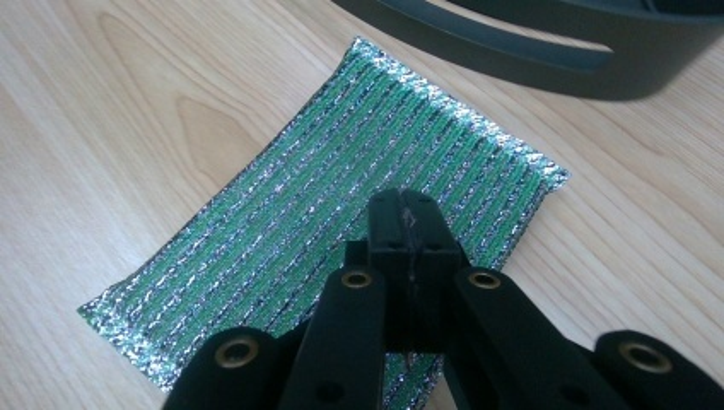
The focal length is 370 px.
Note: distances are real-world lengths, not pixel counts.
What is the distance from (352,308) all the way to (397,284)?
1.7 centimetres

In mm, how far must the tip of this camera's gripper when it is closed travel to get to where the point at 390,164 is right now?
25

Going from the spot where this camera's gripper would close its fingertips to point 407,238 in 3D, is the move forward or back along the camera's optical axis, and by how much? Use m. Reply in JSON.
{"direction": "back", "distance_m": 0.028}

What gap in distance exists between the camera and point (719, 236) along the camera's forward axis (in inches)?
5.46

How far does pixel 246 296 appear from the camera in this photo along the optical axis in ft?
0.32

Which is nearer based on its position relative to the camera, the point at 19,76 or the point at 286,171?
the point at 286,171

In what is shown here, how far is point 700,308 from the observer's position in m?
0.13

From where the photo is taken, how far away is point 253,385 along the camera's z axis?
5.1 cm

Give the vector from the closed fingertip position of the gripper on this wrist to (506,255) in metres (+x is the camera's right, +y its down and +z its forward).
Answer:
(0.035, 0.009, 0.000)

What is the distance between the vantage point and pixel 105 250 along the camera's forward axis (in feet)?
0.40

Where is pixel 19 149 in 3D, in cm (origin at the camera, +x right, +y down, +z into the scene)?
(-12.4, -2.0, 13.3)

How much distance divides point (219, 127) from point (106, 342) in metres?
0.08

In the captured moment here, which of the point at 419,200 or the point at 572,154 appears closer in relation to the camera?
the point at 419,200

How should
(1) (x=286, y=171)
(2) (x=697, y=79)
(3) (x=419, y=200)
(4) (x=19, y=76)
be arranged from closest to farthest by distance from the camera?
(3) (x=419, y=200) → (1) (x=286, y=171) → (4) (x=19, y=76) → (2) (x=697, y=79)

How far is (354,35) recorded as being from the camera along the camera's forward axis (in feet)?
0.54

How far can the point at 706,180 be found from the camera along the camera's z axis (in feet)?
0.48

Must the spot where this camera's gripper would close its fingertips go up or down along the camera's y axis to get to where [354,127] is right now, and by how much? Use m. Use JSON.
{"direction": "up", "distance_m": 0.035}

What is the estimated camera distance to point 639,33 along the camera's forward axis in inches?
5.01

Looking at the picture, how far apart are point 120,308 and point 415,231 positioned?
3.77 inches

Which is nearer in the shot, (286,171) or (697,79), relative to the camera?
(286,171)

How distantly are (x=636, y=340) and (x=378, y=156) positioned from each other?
0.09 meters

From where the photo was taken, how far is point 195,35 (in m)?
0.16

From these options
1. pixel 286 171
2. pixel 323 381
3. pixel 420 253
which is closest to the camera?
pixel 323 381

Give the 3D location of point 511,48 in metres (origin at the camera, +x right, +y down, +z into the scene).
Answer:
(0.060, -0.062, 0.148)

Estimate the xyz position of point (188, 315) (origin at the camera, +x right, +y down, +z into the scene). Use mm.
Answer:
(-46, 29, 98)

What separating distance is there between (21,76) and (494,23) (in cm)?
19.7
